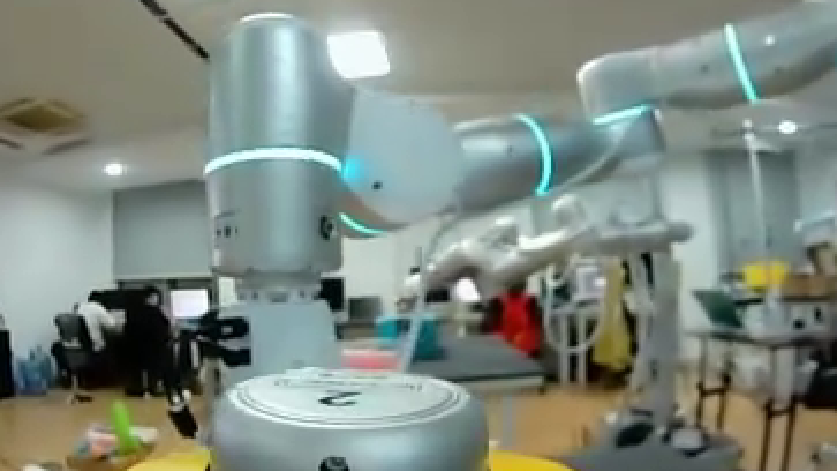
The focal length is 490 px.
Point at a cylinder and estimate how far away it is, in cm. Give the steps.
Location: (277, 95)
Opposite edges: (209, 144), (343, 151)
Size in pixels = √((343 - 209)² + (151 - 144)²) = 134 px
True size ≈ 9.5 cm
Depth = focal length × true size / size in pixels = 490 × 9.5 / 134 = 34.7 cm
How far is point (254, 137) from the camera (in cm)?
31.4
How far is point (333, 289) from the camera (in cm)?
475.8
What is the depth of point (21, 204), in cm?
434.5
